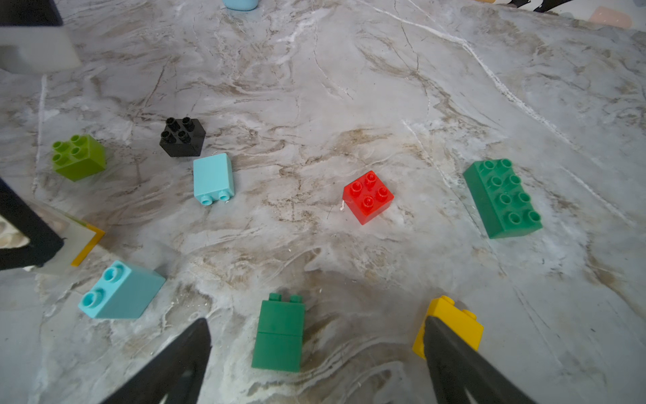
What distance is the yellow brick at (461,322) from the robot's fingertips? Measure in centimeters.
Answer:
The separation between the fingertips and the yellow brick at (461,322) measures 11.9 centimeters.
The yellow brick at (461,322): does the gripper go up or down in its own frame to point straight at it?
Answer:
To aim directly at the yellow brick at (461,322), the end effector must shift, in its own frame, down.
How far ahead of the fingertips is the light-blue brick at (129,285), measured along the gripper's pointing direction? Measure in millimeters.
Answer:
Along where the gripper points, the separation between its tips and the light-blue brick at (129,285) is 51 millimeters.
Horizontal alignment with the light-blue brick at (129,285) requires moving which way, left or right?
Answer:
Measured against the claw, the light-blue brick at (129,285) lies left.
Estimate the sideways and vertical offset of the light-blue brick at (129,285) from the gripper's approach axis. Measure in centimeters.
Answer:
In gripper coordinates, pointing the fingers straight at the light-blue brick at (129,285) calls for a shift of 13.0 centimeters left and 2.9 centimeters down.
